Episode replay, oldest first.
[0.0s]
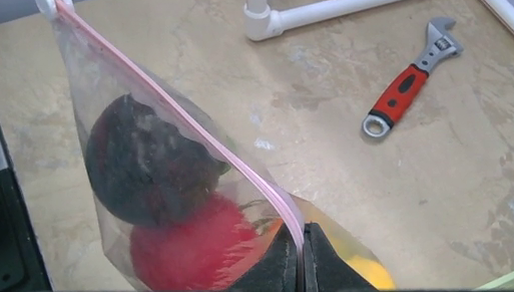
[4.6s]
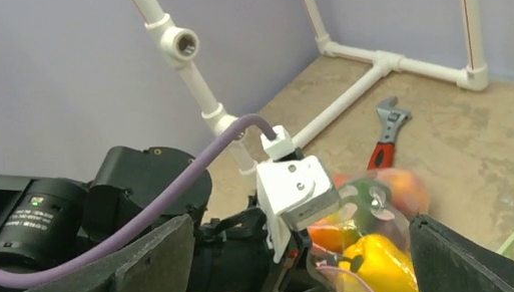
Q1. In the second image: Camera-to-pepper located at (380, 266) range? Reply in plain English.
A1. The pepper located at (380, 266) appears at a camera distance of 0.423 meters.

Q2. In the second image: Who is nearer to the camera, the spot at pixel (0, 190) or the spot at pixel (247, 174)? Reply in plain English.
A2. When the spot at pixel (0, 190) and the spot at pixel (247, 174) are compared by distance to the camera, the closer is the spot at pixel (0, 190).

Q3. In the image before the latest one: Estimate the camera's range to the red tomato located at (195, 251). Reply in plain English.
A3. The red tomato located at (195, 251) sits 0.190 meters from the camera.

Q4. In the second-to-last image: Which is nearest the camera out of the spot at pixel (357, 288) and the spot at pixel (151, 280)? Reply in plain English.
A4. Measured from the camera, the closer of the spot at pixel (357, 288) and the spot at pixel (151, 280) is the spot at pixel (357, 288).

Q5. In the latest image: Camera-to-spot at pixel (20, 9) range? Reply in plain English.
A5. The spot at pixel (20, 9) is at a depth of 0.657 meters.

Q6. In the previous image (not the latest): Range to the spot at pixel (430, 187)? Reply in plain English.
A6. The depth of the spot at pixel (430, 187) is 0.481 meters.

